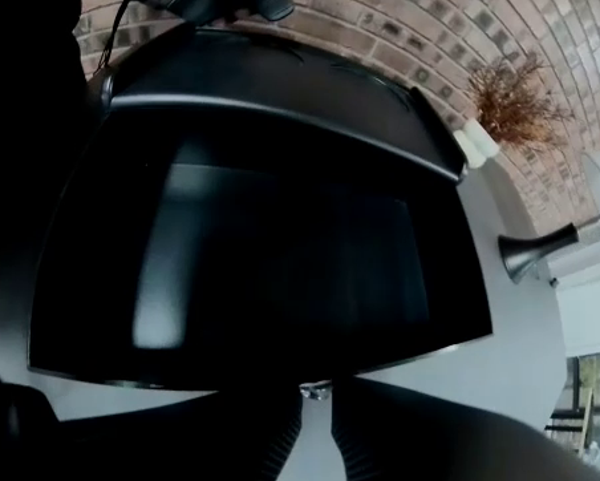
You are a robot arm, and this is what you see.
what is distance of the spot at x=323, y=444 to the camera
3.4 in
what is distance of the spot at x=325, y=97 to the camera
4.7 in
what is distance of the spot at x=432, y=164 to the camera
5.0 in
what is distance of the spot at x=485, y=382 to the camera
5.5 in
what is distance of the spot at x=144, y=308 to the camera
4.0 in
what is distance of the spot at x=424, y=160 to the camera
4.9 in
